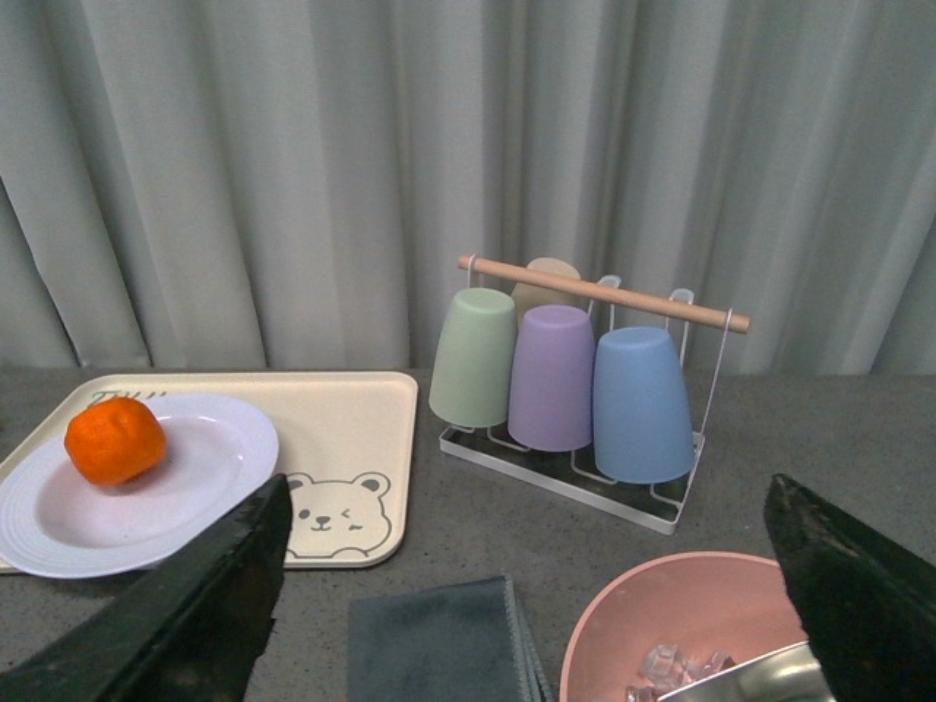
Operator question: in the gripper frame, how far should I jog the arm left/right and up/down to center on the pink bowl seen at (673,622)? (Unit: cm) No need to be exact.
Right by 12 centimeters, down by 24 centimeters

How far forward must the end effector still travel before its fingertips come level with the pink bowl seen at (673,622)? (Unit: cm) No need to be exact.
About 15 centimeters

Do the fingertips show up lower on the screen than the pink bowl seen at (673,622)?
No

